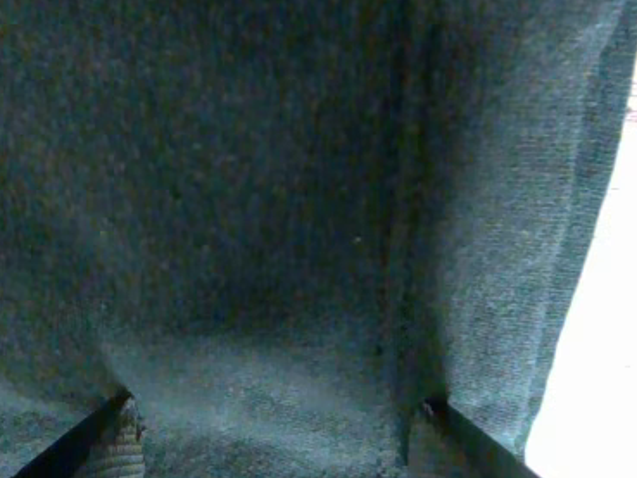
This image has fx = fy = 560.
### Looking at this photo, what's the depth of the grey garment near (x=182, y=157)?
About 7.5 cm from the camera.

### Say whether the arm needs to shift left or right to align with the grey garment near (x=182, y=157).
Hmm, left.

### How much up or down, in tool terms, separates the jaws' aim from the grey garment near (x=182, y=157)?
4.8 cm up.

